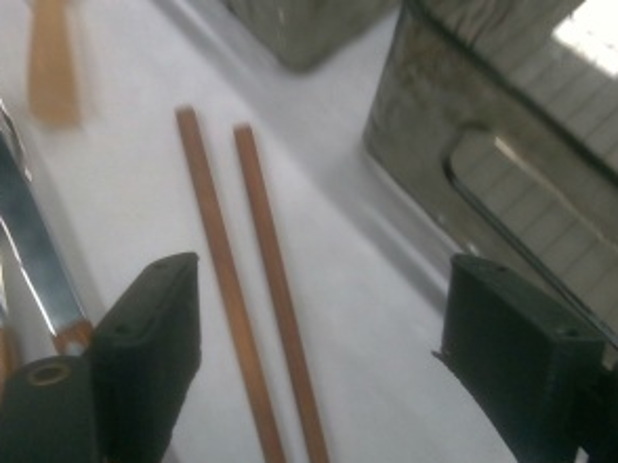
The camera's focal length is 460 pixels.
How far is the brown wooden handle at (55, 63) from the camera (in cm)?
17.5
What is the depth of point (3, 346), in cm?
15.4
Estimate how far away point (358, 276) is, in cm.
17.4
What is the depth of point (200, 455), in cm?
15.8
